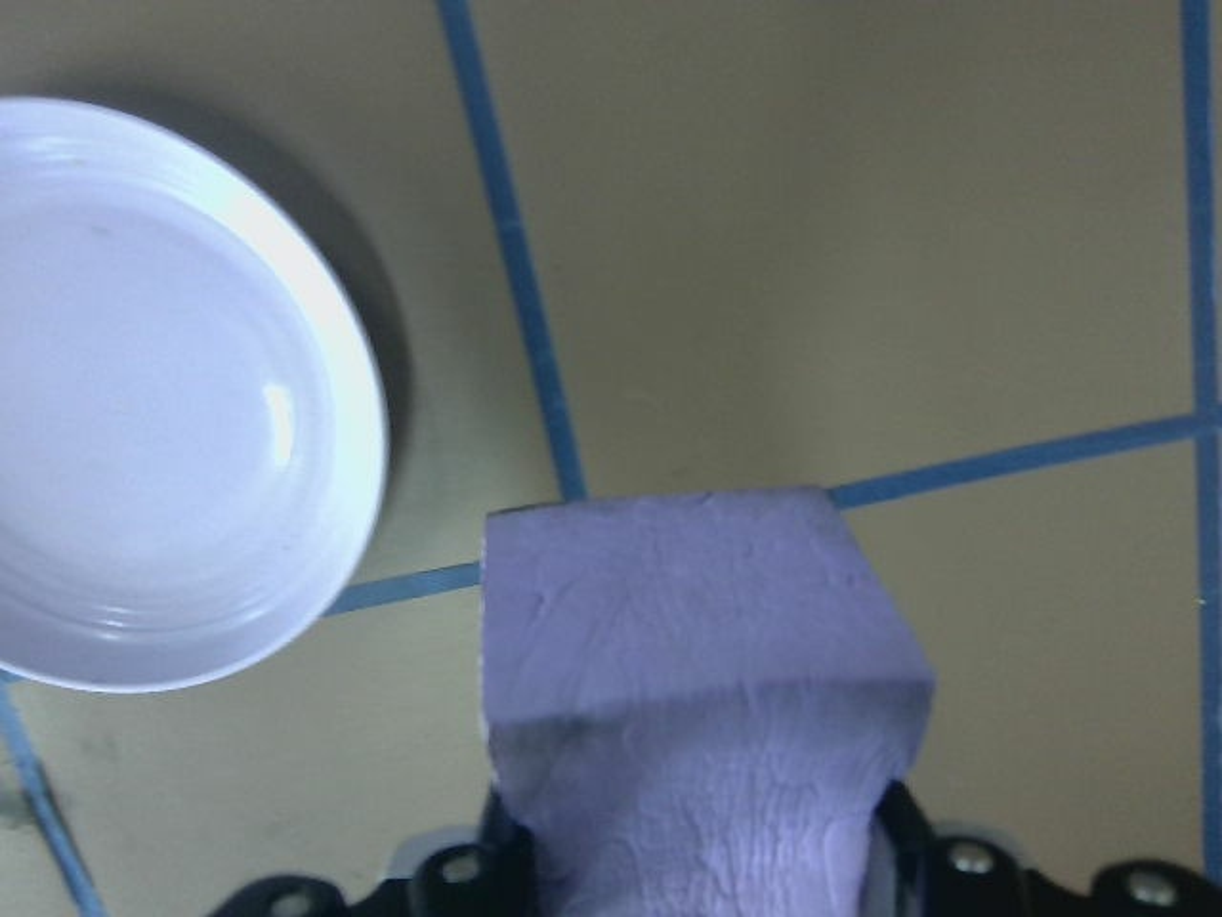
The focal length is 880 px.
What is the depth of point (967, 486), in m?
0.336
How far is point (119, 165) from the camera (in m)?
0.286
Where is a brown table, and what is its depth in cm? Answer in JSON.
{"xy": [858, 230], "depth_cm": 30.8}
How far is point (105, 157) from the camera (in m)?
0.283
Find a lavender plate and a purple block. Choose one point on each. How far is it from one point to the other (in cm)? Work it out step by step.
Lavender plate: pixel (165, 390), depth ~ 31.3 cm
Purple block: pixel (695, 700), depth ~ 12.6 cm
Difference across the image ~ 18.2 cm
Depth difference = 31.3 - 12.6 = 18.7 cm
Distance = sqrt(difference across the image**2 + depth difference**2) = sqrt(18.2**2 + 18.7**2) = 26.1 cm
